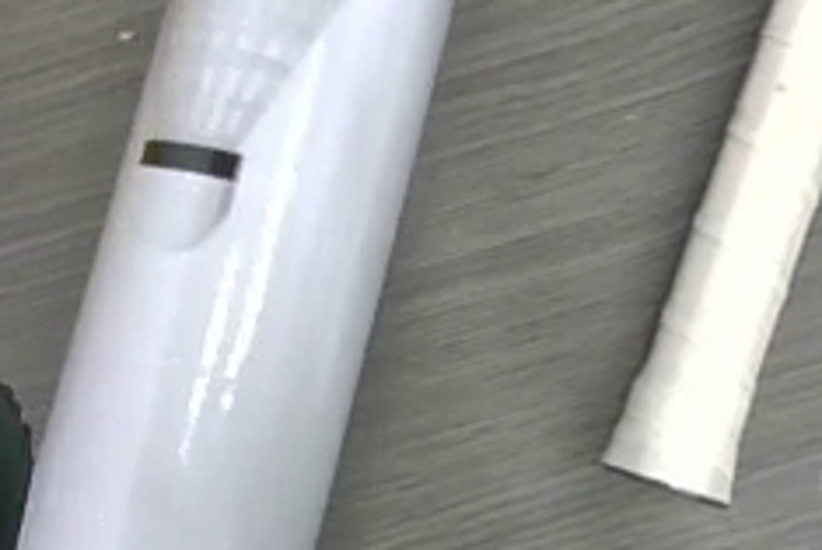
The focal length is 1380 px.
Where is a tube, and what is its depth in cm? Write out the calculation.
Location: (197, 418)
Edge pixels: (117, 188), (384, 256)
Apparent size = sqrt((384 - 117)**2 + (256 - 188)**2) = 276 px
Physical size ~ 6.0 cm
Distance from the camera = focal length * physical size / apparent size = 1380 * 6.0 / 276 = 30.0 cm
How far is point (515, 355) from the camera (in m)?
0.35
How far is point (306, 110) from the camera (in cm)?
29.8
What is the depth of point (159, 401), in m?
0.29
